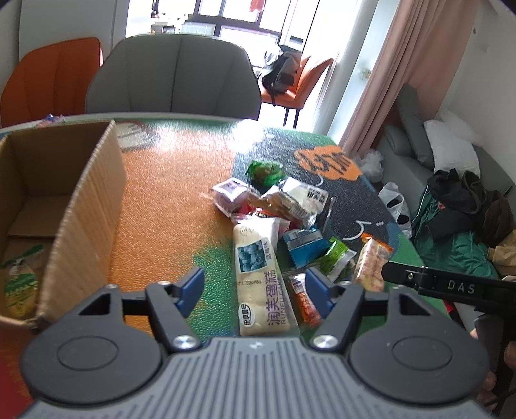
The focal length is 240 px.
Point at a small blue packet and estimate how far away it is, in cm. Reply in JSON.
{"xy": [305, 245], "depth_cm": 24.4}
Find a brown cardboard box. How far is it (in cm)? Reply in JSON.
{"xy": [63, 175], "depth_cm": 20.4}
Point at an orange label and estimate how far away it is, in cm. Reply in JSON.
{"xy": [328, 162], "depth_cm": 44.0}
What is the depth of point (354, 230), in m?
0.318
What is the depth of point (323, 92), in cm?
168.5
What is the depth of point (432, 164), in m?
1.474
